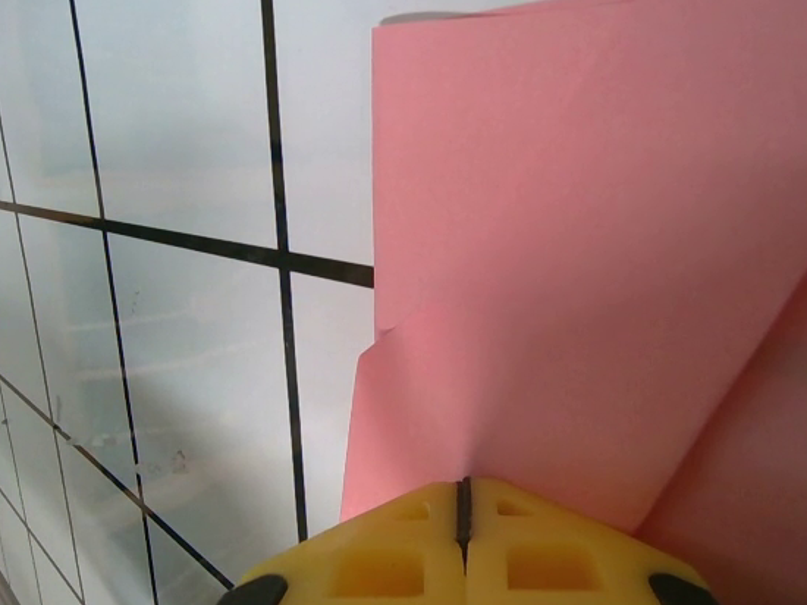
Query: Q: in the tool frame, how should the end effector translate to align with the thin salmon-pink paper sheet located at 615,179? Use inches.
Result: 1 in right; 2 in up
Query: What's the z-distance of the thin salmon-pink paper sheet located at 615,179 from the camera? Use inches.
Result: About 3 in
